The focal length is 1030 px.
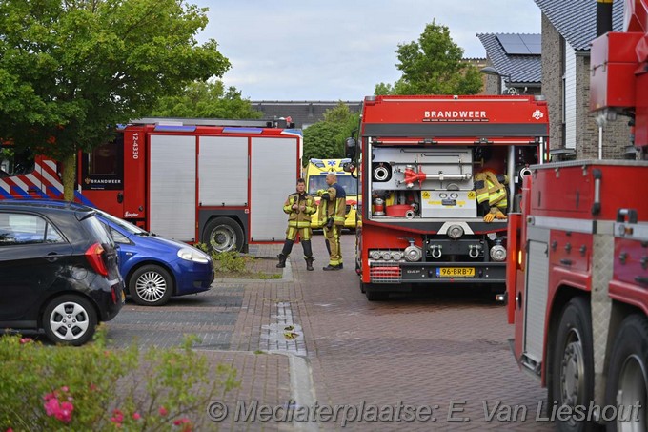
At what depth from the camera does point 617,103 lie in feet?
21.0

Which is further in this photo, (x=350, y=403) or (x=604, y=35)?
(x=350, y=403)

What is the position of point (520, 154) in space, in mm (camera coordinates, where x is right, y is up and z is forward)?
(2972, 921, 15555)

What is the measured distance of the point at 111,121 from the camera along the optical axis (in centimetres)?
2155

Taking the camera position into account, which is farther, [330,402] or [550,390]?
[330,402]

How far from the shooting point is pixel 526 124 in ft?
49.9

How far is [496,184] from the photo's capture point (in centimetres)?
1551

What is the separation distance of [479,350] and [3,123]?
12.6 m

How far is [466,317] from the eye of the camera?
14453 mm

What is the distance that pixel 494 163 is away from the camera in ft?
51.8

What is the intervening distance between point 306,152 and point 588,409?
65.0 meters

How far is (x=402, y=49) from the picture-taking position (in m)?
45.7

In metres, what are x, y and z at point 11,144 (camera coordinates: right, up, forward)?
(-6.79, 1.56, 22.42)

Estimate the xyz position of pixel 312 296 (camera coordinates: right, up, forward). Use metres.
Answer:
(-0.20, -1.34, 17.20)

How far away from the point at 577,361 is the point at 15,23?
1669 centimetres

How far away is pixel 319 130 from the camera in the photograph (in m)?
72.1

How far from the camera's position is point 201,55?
21.9 m

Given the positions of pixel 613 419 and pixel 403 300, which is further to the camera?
pixel 403 300

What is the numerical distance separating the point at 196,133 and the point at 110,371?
1907 cm

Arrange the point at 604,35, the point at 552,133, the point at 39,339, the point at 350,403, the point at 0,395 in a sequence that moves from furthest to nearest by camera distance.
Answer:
the point at 552,133
the point at 39,339
the point at 350,403
the point at 604,35
the point at 0,395

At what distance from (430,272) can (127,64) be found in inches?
354

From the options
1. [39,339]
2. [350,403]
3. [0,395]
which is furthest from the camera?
[39,339]

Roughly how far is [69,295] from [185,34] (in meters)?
12.8
